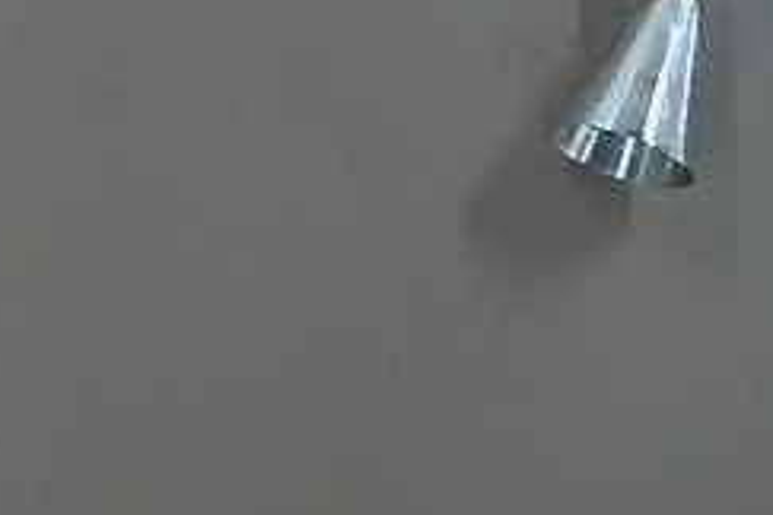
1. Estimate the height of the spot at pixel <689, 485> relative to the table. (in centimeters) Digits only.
0.0
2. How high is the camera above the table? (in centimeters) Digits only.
38.8
